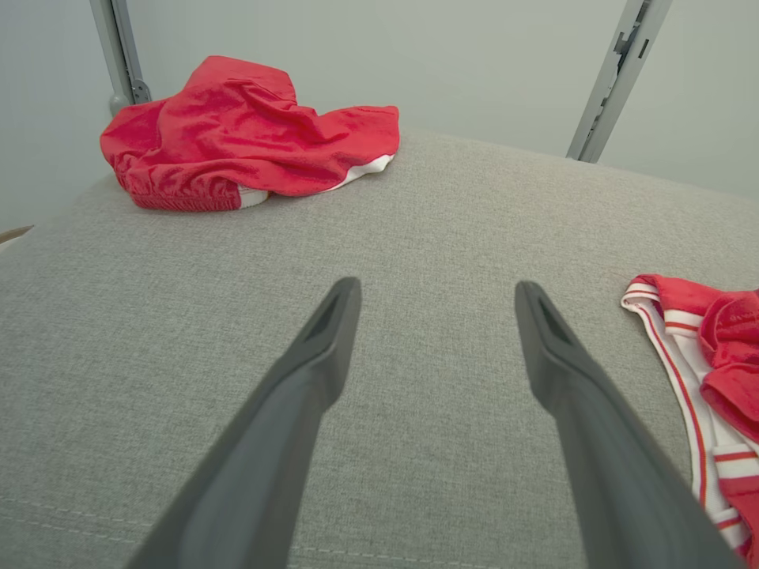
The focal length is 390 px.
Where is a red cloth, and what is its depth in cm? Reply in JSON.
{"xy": [209, 141], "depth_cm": 29.8}
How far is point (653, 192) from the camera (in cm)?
45.4
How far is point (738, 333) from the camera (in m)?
0.241
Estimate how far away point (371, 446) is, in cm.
19.4
